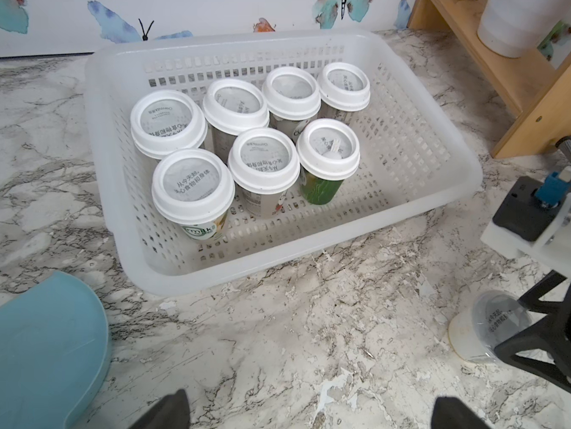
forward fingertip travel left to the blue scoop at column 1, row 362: 11.2 cm
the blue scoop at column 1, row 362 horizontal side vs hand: left
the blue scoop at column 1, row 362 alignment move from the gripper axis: left 26.2 cm, then down 10.2 cm
